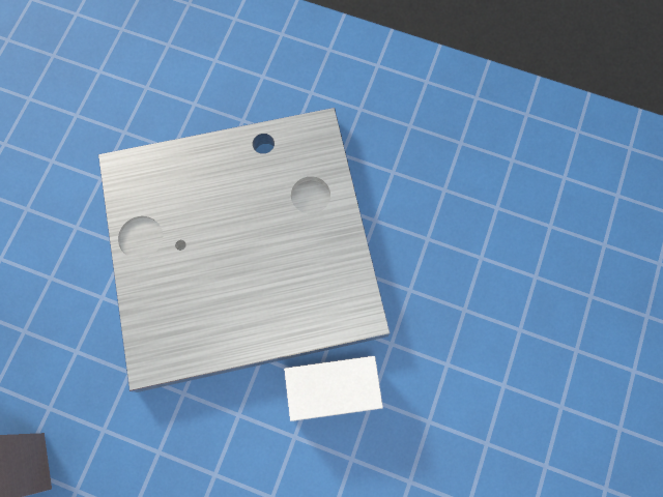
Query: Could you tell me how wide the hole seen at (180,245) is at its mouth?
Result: 0.7 cm
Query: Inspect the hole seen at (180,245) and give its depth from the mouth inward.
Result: 0.8 cm
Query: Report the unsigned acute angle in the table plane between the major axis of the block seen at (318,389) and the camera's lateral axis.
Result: 8 deg
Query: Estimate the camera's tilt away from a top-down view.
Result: 15 deg
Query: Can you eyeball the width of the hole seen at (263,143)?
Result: 1.4 cm
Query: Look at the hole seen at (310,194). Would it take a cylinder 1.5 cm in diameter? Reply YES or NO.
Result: YES
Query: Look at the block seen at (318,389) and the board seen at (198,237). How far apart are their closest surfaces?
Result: 0.8 cm
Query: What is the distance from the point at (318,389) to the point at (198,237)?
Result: 11.9 cm
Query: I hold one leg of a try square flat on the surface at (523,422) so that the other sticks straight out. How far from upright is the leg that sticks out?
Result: 0 deg
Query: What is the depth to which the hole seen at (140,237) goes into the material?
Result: 0.3 cm
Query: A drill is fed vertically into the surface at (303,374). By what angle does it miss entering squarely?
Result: 0 deg
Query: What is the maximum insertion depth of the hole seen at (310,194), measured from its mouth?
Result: 0.8 cm
